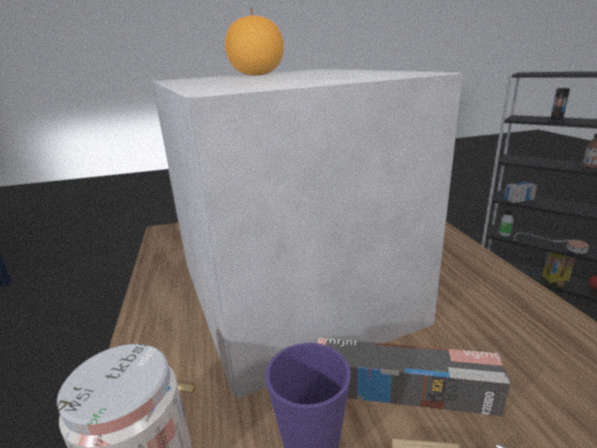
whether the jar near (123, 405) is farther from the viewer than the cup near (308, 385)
Nope
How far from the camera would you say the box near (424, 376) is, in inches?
14.4 inches
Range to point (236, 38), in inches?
19.4 inches
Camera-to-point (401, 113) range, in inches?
14.2 inches
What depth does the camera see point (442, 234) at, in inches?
17.4 inches
